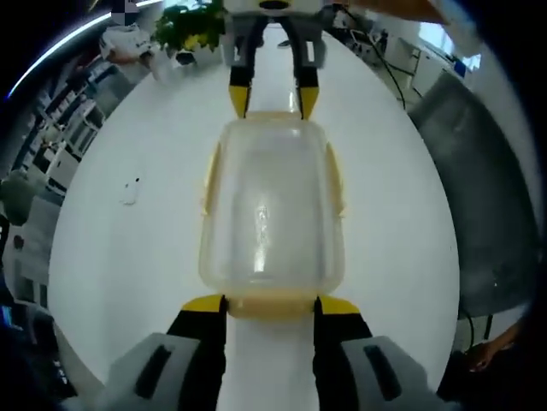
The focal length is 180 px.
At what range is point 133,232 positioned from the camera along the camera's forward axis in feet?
0.82

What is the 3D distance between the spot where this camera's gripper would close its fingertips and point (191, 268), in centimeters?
14.0

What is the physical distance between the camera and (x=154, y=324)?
187mm

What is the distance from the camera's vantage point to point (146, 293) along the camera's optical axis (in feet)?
0.68

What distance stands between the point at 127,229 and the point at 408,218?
0.46m

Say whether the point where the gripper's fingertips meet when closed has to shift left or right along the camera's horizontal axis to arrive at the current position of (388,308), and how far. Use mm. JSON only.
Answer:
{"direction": "right", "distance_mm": 148}

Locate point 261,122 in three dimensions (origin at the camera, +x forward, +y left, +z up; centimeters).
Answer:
(18.2, 1.0, 9.9)

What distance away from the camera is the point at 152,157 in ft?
1.03

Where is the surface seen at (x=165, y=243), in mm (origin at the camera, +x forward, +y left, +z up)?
(234, 157, -46)

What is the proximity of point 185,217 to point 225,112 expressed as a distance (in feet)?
0.78

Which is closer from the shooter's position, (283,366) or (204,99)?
(283,366)

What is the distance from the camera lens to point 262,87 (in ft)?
1.18

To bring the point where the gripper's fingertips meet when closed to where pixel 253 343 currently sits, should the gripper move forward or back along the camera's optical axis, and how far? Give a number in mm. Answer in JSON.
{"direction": "forward", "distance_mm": 47}

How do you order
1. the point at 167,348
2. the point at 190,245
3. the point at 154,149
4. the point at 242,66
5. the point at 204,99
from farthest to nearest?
the point at 204,99, the point at 154,149, the point at 190,245, the point at 242,66, the point at 167,348

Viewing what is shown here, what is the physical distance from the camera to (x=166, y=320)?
0.19 meters

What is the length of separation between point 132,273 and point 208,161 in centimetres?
23.1

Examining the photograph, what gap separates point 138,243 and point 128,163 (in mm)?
231

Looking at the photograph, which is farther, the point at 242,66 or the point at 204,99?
the point at 204,99

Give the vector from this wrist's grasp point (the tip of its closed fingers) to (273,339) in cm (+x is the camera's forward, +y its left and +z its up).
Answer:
(4.7, -0.5, -9.6)

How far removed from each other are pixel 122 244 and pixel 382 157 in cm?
47.8

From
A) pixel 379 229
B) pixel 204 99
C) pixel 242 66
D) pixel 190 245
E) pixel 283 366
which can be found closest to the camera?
pixel 242 66

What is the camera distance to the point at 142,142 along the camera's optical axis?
34.9 cm

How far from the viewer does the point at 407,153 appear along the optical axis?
0.24m

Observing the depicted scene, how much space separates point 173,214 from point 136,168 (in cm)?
19.1

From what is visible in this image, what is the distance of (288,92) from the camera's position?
341 millimetres

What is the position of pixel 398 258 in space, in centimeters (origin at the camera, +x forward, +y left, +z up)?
(18.6, -16.7, -5.9)

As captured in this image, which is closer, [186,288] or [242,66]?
[242,66]
